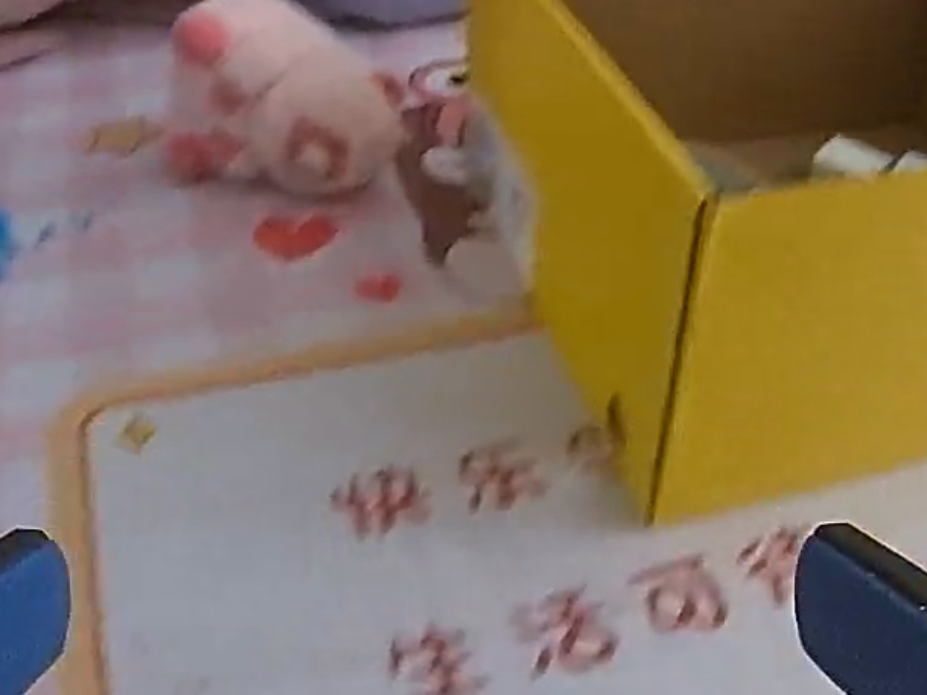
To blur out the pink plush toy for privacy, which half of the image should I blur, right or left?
left
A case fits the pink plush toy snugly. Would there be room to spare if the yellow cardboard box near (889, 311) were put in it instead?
no
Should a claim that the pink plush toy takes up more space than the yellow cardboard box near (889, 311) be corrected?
yes
